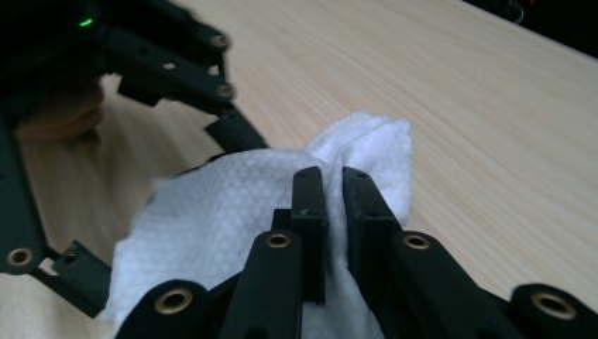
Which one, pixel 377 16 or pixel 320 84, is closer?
pixel 320 84

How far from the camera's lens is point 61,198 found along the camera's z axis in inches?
5.99

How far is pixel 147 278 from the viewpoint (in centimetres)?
8.3

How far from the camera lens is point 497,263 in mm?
151

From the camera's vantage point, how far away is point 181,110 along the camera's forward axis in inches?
8.02

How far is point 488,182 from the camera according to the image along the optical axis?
186mm

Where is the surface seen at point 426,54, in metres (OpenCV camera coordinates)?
(0.121, -0.108, 0.287)

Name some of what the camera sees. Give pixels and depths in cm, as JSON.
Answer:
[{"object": "wipe", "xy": [224, 205], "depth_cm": 8.7}]

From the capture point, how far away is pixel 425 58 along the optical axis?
282 millimetres

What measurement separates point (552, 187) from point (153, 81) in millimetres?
229

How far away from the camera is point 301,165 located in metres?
0.094

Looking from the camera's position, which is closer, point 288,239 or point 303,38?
point 288,239

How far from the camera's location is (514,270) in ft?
0.489

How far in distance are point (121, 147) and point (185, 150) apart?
36 millimetres

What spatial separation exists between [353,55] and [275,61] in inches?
2.79

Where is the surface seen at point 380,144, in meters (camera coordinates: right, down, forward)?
(0.029, -0.009, 0.108)

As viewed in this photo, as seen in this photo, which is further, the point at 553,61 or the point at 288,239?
the point at 553,61
